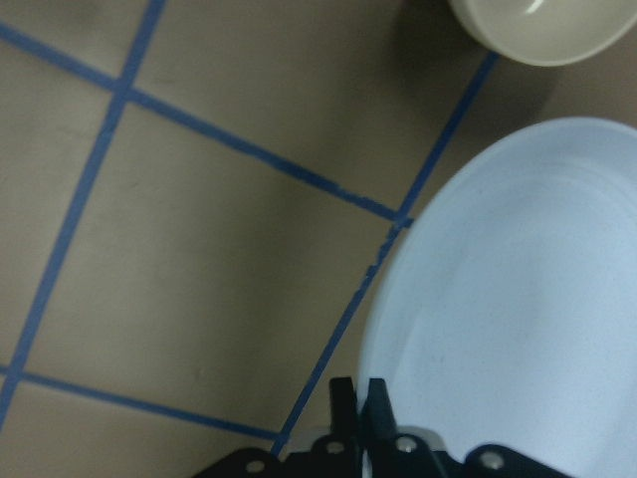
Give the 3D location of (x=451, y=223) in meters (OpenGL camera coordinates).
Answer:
(0.058, 0.008, -0.207)

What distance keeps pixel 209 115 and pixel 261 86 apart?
0.142 feet

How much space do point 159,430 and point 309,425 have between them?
0.139 metres

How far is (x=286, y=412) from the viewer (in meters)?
0.442

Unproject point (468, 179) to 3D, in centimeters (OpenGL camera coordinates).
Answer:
(6.4, 2.7, -20.2)

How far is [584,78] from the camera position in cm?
38.5

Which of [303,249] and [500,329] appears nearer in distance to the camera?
[500,329]

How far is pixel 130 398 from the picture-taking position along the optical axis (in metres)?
0.404

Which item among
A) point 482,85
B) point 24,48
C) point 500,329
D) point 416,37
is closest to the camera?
point 500,329

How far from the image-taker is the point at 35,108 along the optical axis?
313 millimetres

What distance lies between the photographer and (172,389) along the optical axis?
40.9cm

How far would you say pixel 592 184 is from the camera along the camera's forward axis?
0.704ft

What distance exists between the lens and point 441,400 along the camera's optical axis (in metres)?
0.217

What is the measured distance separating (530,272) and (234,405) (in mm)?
308

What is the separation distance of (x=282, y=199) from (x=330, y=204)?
0.133 feet

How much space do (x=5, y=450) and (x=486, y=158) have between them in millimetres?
451

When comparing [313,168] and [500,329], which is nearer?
[500,329]

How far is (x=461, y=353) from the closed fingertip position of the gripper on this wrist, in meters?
0.080

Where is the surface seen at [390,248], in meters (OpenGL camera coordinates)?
(0.061, -0.007, -0.405)

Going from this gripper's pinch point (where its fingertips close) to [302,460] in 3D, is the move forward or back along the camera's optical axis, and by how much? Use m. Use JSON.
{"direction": "back", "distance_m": 0.047}

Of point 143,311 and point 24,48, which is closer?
point 24,48

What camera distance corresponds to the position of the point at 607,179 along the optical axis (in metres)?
0.215

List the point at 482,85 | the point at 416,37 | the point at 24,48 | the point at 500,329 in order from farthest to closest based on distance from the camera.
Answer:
the point at 482,85
the point at 416,37
the point at 24,48
the point at 500,329

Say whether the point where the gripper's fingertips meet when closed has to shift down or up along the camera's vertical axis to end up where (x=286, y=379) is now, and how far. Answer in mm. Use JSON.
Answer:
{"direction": "down", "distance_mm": 72}

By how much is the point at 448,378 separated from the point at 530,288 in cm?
5.8

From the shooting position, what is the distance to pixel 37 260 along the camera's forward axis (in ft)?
1.142

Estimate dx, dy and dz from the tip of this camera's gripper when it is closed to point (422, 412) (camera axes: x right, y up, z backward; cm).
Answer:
(3.4, -2.2, -5.3)
